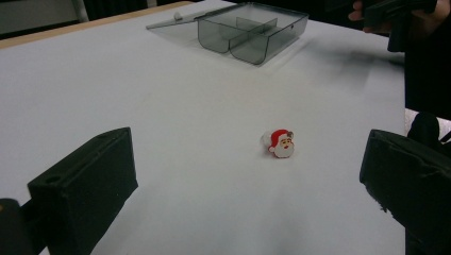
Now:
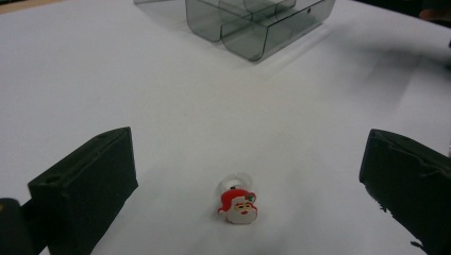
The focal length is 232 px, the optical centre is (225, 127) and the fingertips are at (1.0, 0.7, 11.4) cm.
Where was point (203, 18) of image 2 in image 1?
[210, 36]
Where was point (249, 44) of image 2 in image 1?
[253, 51]
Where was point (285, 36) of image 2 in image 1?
[277, 46]
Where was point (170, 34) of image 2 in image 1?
[185, 49]
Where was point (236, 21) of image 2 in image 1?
[237, 37]
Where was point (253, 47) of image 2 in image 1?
[255, 54]
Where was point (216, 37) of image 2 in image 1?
[224, 49]
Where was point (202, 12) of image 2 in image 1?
[210, 31]
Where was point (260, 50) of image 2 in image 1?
[261, 55]
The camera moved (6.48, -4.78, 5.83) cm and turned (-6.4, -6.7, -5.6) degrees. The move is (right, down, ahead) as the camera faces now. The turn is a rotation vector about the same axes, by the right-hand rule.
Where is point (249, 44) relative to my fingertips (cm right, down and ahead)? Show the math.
Same point in image 1: (253, 51)
Lens distortion: small
With the camera's turn undone = (253, 51) rotated by (6.4, 6.7, 5.6) degrees = (292, 24)
Disparity in x = 292 - 249 = 43 px
Pixels from centre = 292 - 225 = 67 px
Depth = (focal length * move right - pixels from centre * move ahead) / disparity = (232 * 6.48 - 67 * 5.83) / 43 = (1503.36 - 390.61) / 43 = 1112.75 / 43 = 25.9 cm
Right of the camera ~ 2.7 cm
Down from the camera ~ -9.4 cm
Offset = (right, down, depth) - fingertips = (2.7, -9.4, 25.9) - (1.0, 0.7, 11.4) = (1.7, -10.1, 14.5) cm
Is that point where the fingertips would close? no
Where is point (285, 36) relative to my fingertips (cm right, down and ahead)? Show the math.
Same point in image 1: (277, 46)
Lens distortion: small
With the camera's turn undone = (277, 46) rotated by (6.4, 6.7, 5.6) degrees = (319, 19)
Disparity in x = 319 - 285 = 34 px
Pixels from centre = 319 - 225 = 94 px
Depth = (focal length * move right - pixels from centre * move ahead) / disparity = (232 * 6.48 - 94 * 5.83) / 34 = (1503.36 - 548.02) / 34 = 955.34 / 34 = 28.1 cm
Right of the camera = (x - centre x) * depth / focal length = (285 - 225) * 28.1 / 232 = 7.3 cm
Down from the camera = (y - centre y) * depth / focal length = (36 - 127) * 28.1 / 232 = -11.0 cm
Offset = (right, down, depth) - fingertips = (7.3, -11.0, 28.1) - (1.0, 0.7, 11.4) = (6.3, -11.7, 16.7) cm
Is that point where the fingertips would close? no
